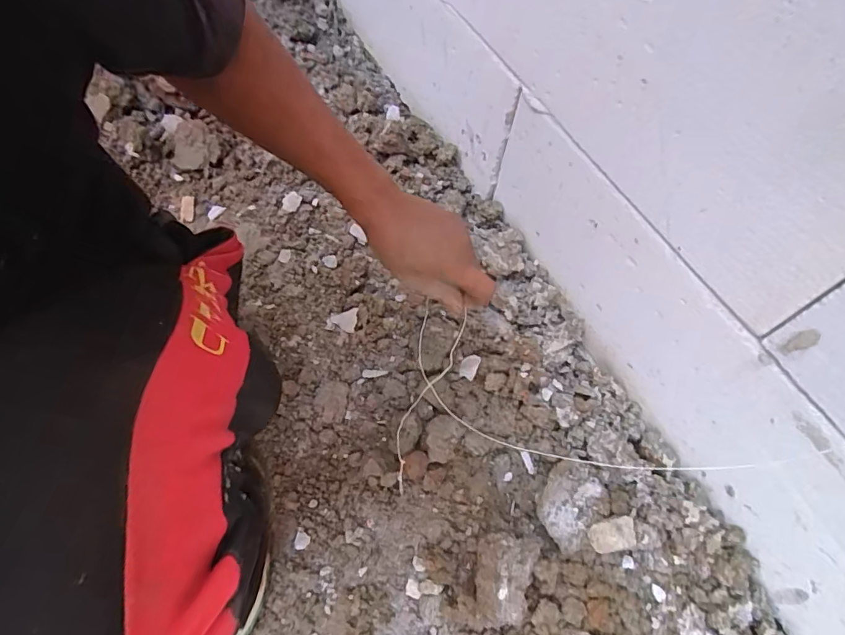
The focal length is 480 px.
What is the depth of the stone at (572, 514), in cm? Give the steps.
Edge pixels: (594, 469), (548, 534)
True size ≈ 8.5 cm
Size in the image = √((594 − 548)² + (534 − 469)²) = 80 px
Depth = focal length × true size ÷ size in the image = 480 × 8.5 ÷ 80 = 51.0 cm
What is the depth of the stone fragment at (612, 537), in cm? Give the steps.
Edge pixels: (588, 539), (635, 531)
True size ≈ 4.7 cm
Size in the image = √((635 − 588)² + (539 − 531)²) = 48 px
Depth = focal length × true size ÷ size in the image = 480 × 4.7 ÷ 48 = 47.0 cm
